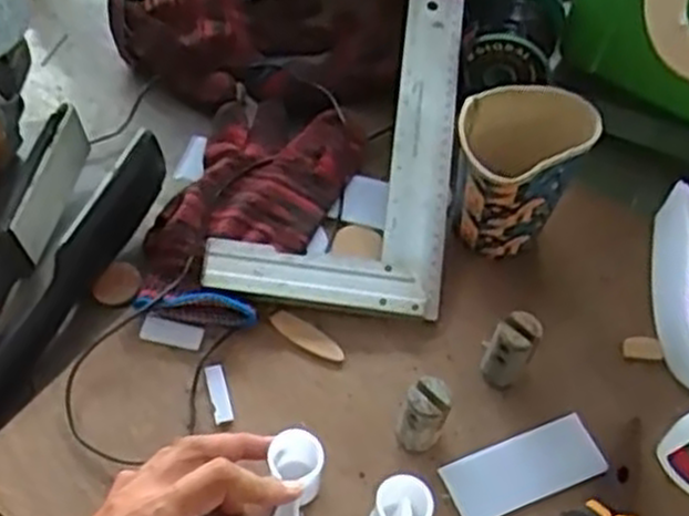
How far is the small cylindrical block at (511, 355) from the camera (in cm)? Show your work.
Endpoints: (532, 315), (487, 384)
Physical size ≈ 4.9 cm
Apparent size = √((532 - 487)² + (384 - 315)²) = 82 px
Focal length ≈ 870 px
Distance = focal length × physical size / apparent size = 870 × 4.9 / 82 = 52.0 cm
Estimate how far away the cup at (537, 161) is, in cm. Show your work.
Endpoints: (510, 85), (510, 256)
Physical size ≈ 10.9 cm
Apparent size = 256 - 85 = 171 px
Distance = focal length × physical size / apparent size = 870 × 10.9 / 171 = 55.5 cm
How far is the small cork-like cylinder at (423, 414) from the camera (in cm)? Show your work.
Endpoints: (435, 377), (413, 453)
Physical size ≈ 4.5 cm
Apparent size = √((435 - 413)² + (453 - 377)²) = 79 px
Distance = focal length × physical size / apparent size = 870 × 4.5 / 79 = 49.6 cm
